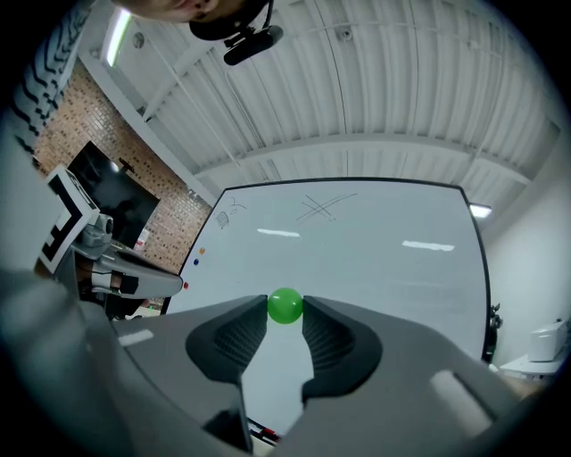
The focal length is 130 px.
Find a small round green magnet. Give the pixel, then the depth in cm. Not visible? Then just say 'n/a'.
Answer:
286,307, 10.3 centimetres
